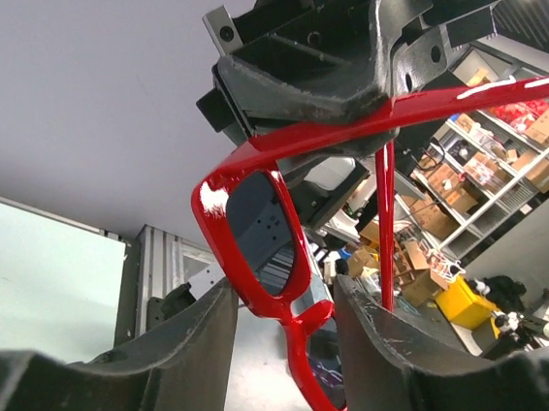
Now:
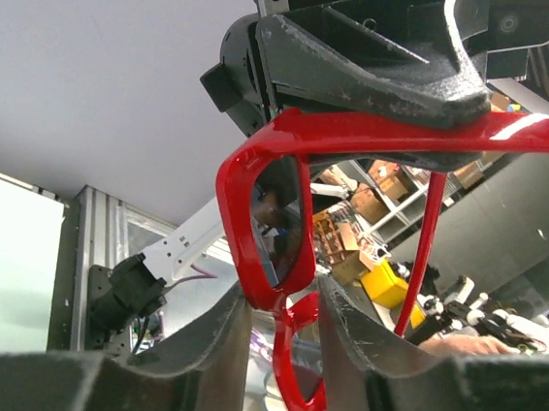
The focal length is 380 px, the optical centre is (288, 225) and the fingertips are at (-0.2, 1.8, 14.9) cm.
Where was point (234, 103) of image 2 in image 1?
[229, 123]
